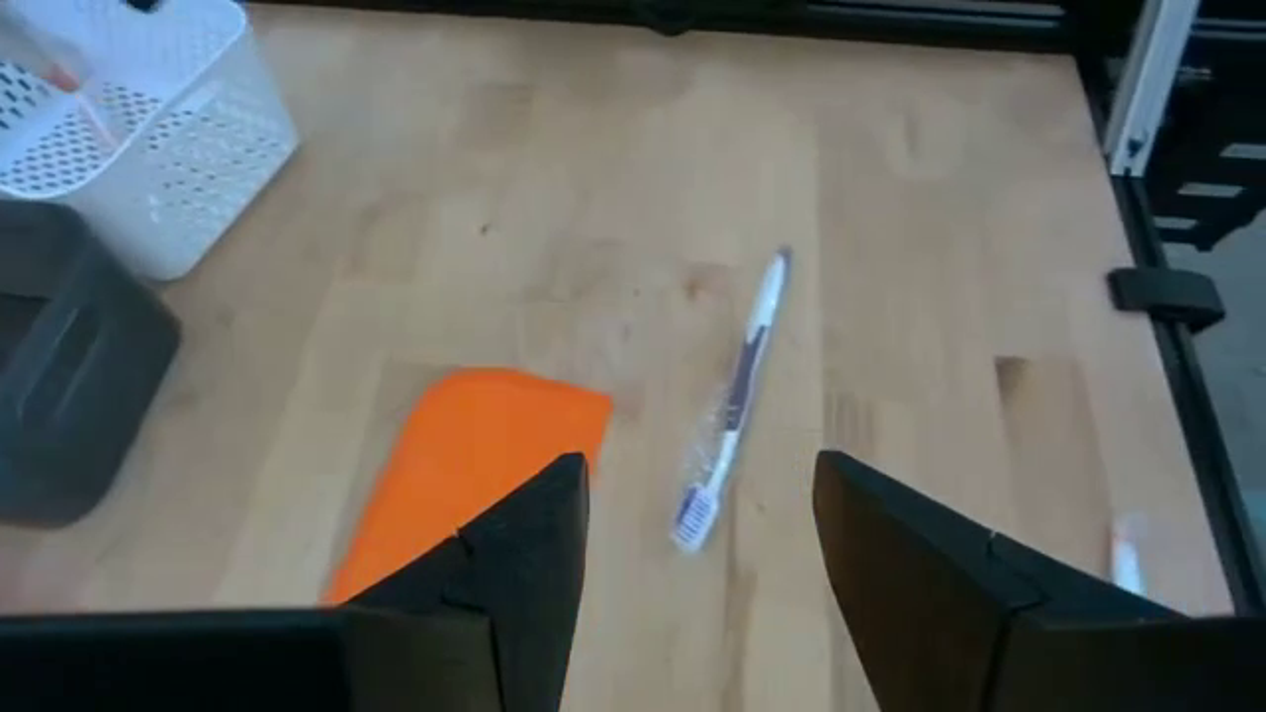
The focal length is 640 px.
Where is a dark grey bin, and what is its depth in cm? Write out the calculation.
Location: (72, 376)
Opposite edges: (90, 228), (90, 509)
Size in pixels = 509 - 228 = 281 px
True size ≈ 13.4 cm
Distance = focal length × true size / size in pixels = 640 × 13.4 / 281 = 30.5 cm
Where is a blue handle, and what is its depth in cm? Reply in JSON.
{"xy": [730, 402], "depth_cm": 33.2}
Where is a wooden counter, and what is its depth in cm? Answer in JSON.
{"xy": [930, 258], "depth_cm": 37.3}
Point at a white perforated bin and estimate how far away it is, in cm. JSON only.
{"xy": [147, 147], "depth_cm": 30.8}
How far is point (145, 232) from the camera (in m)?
0.33
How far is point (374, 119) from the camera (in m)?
0.42
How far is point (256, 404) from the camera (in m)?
0.33
